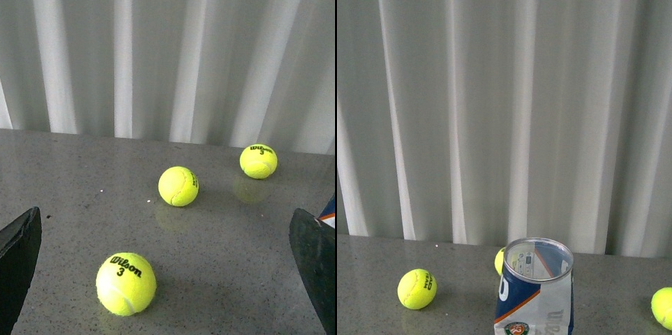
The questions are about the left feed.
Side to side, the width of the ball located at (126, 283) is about 6.9 cm.
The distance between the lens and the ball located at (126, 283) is 32.5 cm.
